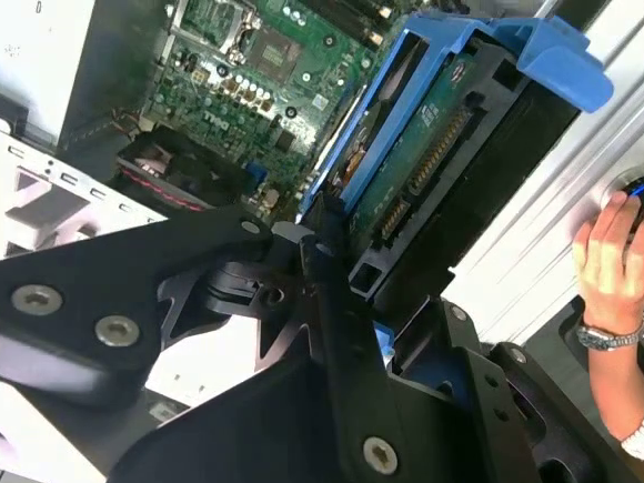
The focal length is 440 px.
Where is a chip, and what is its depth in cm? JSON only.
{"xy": [275, 54], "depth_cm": 40.7}
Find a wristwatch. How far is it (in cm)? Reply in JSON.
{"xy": [596, 339], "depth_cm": 55.3}
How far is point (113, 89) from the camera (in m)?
0.356
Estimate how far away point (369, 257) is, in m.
0.128
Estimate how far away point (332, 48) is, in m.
0.403
